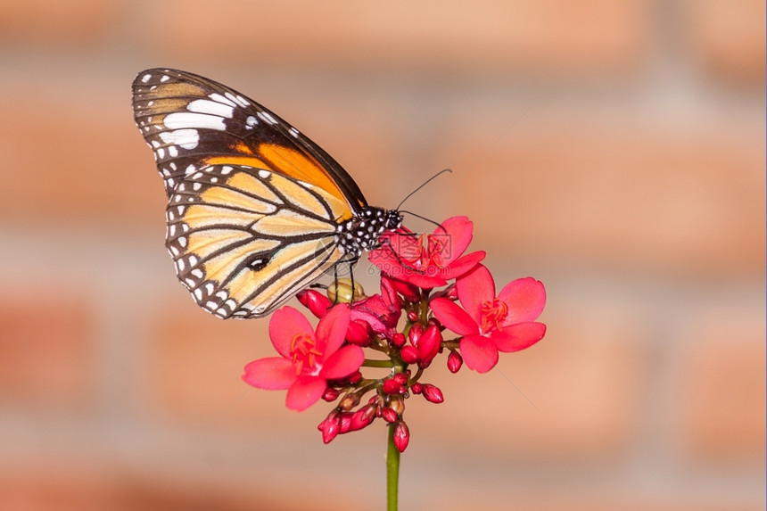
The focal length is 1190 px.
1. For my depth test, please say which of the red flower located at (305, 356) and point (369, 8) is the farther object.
point (369, 8)
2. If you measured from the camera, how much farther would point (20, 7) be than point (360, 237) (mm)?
74
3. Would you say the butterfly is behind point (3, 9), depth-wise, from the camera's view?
nope
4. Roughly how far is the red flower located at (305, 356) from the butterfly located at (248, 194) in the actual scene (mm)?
53
